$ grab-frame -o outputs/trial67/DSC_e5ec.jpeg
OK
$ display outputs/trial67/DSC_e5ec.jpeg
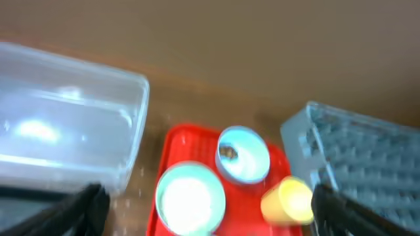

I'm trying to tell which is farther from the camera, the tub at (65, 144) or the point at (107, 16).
point at (107, 16)
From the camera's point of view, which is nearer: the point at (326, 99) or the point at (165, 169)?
point at (165, 169)
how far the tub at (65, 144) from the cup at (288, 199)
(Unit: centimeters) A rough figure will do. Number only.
41
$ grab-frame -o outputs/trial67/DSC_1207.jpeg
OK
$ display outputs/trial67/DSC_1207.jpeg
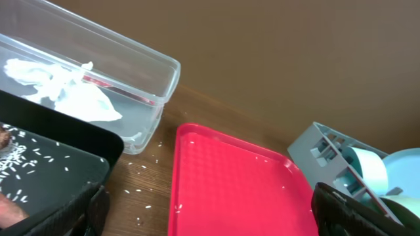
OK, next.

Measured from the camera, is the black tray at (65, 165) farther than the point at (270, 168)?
Nope.
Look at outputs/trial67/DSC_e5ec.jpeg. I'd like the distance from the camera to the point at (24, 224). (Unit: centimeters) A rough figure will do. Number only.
6
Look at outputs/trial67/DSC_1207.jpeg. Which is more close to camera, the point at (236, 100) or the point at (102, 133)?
point at (102, 133)
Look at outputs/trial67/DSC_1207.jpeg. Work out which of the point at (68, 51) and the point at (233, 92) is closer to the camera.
point at (68, 51)
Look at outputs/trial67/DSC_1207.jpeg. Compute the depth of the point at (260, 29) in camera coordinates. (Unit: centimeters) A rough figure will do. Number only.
54
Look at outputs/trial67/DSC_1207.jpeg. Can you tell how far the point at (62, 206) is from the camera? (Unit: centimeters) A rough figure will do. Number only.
7
